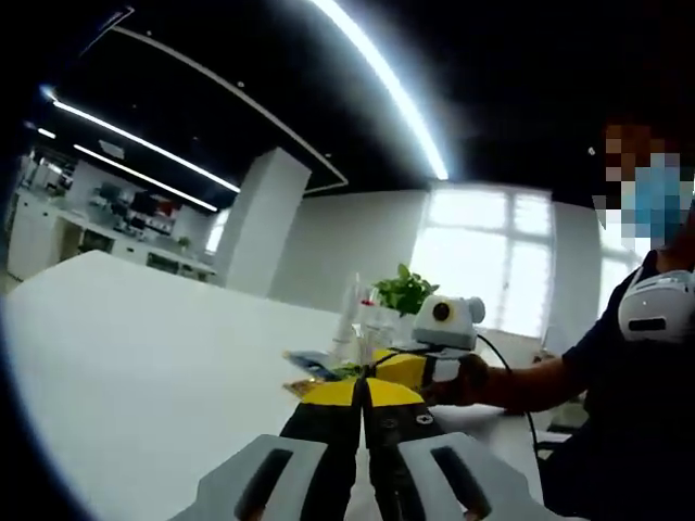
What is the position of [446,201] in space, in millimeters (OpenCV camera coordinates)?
(1142, -935, 2717)

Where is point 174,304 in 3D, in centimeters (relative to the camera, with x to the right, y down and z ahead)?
(-39.2, 6.5, 37.1)

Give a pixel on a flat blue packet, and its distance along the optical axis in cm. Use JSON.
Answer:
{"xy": [310, 363], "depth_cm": 34.9}

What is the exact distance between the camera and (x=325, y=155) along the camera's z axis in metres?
2.816

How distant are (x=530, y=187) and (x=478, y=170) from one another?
732mm

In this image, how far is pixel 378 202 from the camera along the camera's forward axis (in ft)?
10.754

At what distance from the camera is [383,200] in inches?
127.47

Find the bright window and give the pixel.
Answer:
(489,255)

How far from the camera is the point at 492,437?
7.34 inches

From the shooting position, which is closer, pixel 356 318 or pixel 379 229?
pixel 356 318

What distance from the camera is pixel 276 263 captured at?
2.912 meters

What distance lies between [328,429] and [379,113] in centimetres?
266.5

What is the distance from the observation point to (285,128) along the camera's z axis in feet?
7.494

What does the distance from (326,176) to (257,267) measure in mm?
1824

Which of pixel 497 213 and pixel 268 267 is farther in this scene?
pixel 268 267

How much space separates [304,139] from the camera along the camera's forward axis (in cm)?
252.1

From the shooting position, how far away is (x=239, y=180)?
3.929 meters

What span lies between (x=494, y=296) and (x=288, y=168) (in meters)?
3.014

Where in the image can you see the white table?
[141,358]

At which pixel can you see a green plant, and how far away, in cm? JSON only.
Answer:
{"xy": [405, 291], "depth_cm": 114.5}

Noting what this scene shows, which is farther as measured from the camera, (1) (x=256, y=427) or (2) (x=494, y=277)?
(2) (x=494, y=277)
